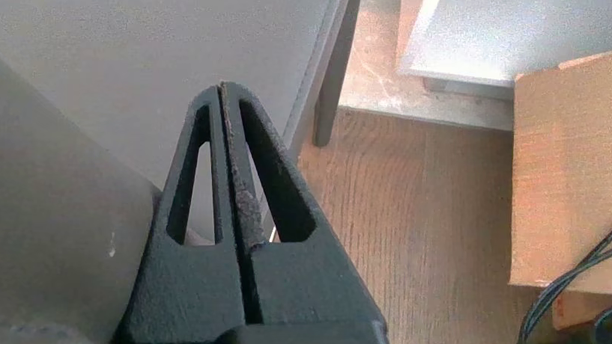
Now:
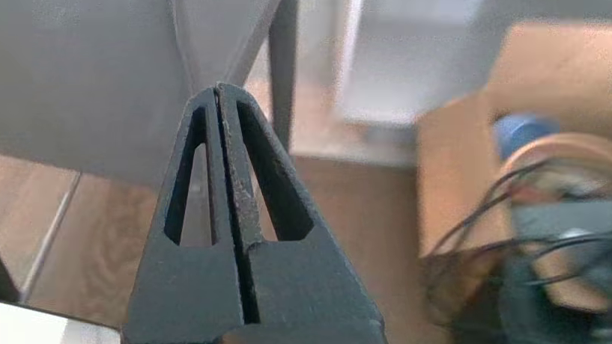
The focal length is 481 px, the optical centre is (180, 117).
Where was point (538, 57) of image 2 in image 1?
out of view
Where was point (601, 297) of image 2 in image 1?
out of view
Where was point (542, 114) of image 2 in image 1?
out of view
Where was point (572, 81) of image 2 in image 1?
out of view
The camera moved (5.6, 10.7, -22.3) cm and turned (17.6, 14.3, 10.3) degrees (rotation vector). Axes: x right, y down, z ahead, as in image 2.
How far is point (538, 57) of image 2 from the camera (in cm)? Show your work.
Match in image 1: out of view, so can't triangulate
Depth by eye ≈ 70.1 cm
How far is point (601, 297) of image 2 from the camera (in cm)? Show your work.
Match in image 1: out of view, so can't triangulate
Depth by eye ≈ 48.4 cm
